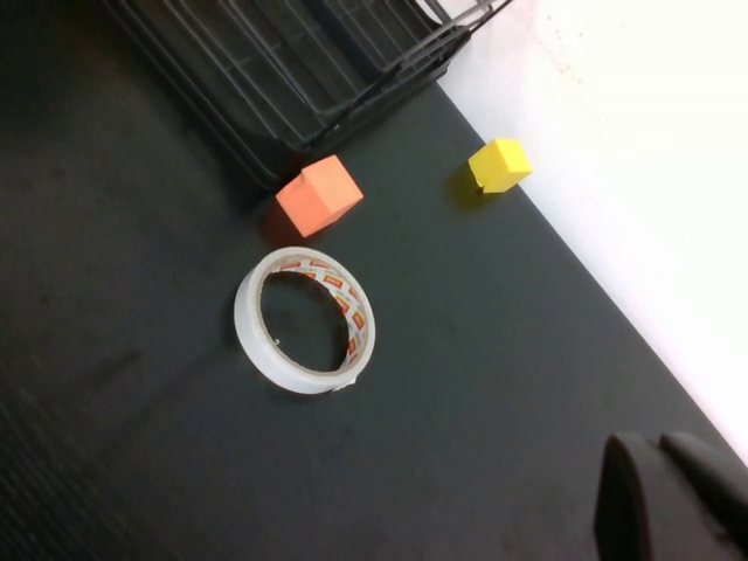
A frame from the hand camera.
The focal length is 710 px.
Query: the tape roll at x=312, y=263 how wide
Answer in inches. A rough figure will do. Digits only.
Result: 4
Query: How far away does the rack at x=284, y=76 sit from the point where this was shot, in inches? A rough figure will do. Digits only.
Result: 22
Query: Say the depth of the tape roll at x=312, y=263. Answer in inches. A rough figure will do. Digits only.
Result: 19
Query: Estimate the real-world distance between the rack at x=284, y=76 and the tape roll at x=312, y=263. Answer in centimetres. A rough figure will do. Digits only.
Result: 16
